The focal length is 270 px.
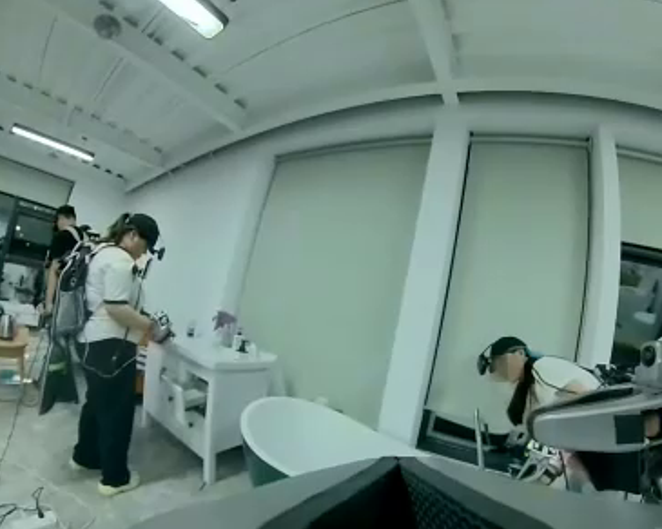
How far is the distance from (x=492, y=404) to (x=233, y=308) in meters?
2.163

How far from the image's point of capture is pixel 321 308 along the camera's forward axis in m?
1.974

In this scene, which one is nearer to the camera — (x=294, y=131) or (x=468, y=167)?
(x=468, y=167)

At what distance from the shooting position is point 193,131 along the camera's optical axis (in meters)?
3.142

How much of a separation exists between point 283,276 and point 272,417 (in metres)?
1.233

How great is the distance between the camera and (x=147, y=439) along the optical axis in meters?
1.679

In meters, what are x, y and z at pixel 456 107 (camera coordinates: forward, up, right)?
(1.662, 1.090, 0.775)

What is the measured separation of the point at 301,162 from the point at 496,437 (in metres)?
2.633

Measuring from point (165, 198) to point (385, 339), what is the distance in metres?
3.577

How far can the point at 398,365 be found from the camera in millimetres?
1395

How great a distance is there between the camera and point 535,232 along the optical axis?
134.6cm

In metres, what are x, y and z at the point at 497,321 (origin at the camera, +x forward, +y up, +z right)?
(1.322, -0.293, 0.923)

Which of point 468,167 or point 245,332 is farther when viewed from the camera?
point 245,332

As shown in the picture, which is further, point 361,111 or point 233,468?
point 361,111

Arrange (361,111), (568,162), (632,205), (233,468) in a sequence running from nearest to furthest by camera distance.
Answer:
(632,205) < (568,162) < (233,468) < (361,111)

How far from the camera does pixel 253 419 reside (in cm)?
107.6

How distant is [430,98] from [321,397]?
7.327 feet

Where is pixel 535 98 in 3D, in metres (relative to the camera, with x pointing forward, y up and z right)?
(1.374, 1.136, 1.206)

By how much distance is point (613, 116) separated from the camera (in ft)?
3.521

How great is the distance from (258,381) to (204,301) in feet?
3.645

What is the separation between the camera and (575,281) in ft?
3.746

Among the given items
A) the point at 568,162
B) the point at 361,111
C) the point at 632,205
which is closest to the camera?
the point at 632,205

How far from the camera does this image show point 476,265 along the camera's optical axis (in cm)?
149.1
